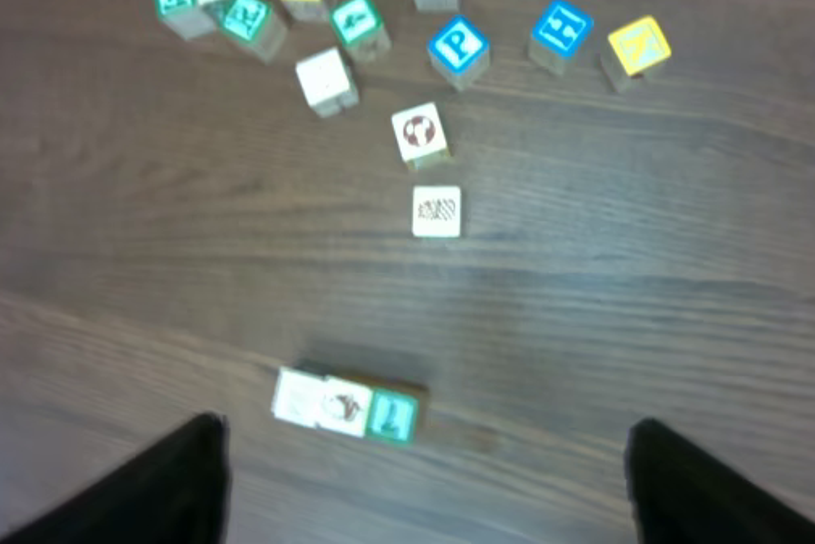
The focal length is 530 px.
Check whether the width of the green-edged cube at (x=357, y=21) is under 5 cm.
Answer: yes
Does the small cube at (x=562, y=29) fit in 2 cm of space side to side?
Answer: no
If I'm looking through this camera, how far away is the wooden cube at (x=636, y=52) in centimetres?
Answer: around 32.3 cm
